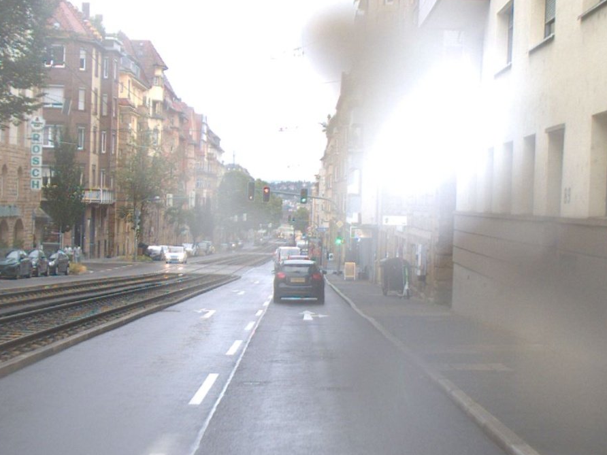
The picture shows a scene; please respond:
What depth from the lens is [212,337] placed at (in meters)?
20.8

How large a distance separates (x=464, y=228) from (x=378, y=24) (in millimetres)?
32856

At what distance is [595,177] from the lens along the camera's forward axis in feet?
52.5

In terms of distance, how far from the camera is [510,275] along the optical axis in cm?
2181

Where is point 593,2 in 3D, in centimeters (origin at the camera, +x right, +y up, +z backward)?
(441, 326, -1678)

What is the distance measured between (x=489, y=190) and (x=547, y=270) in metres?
6.73

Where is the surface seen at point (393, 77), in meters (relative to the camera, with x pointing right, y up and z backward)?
(4.67, 7.39, -57.19)

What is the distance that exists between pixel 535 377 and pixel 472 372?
92cm

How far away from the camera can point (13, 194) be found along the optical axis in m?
70.4

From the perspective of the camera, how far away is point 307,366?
1565 centimetres

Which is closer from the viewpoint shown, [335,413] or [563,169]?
[335,413]

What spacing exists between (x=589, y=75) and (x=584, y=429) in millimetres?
8122

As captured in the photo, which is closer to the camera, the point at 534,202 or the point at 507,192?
the point at 534,202

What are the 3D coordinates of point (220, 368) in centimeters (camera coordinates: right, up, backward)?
(-116, -190, -1547)

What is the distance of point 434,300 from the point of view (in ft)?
115

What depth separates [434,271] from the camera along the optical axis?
3674 cm

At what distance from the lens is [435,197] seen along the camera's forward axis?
36767 millimetres

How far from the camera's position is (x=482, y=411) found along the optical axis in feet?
35.4

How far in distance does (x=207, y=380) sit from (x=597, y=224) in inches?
230

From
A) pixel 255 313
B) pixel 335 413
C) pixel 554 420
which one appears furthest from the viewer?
pixel 255 313

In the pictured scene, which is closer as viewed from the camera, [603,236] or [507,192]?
[603,236]

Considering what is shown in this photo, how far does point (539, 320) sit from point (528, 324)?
831 millimetres

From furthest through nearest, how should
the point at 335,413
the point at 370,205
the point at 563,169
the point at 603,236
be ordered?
the point at 370,205
the point at 563,169
the point at 603,236
the point at 335,413
